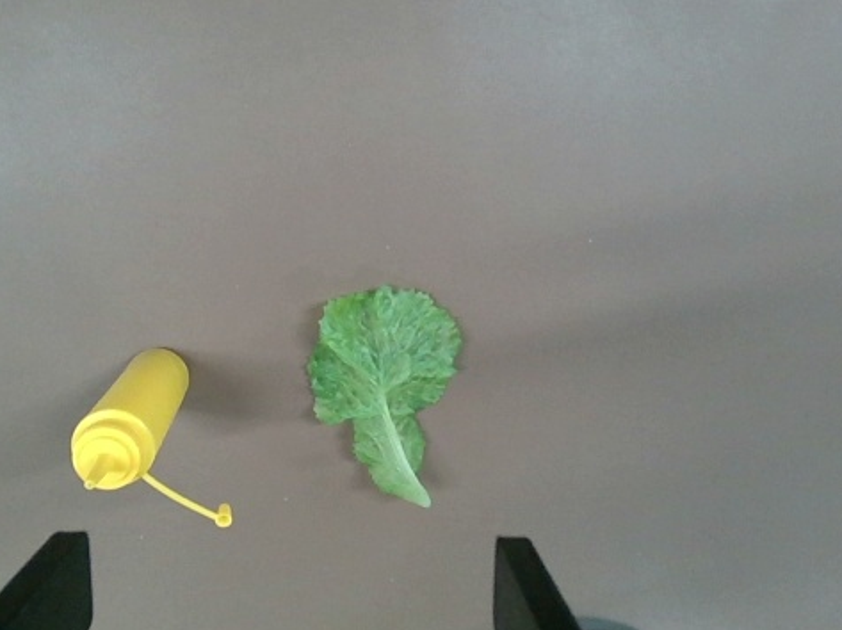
If a robot misplaced the green lettuce leaf at (381, 365) onto the yellow squeeze bottle at (116, 442)'s location, which direction in the image fixes it, left or right?
A) left
B) right
Answer: B)
If the gripper were directly over the green lettuce leaf at (381, 365) but should be over the yellow squeeze bottle at (116, 442), which way should it shift to correct the error, right or left?
A) right
B) left
Answer: B)
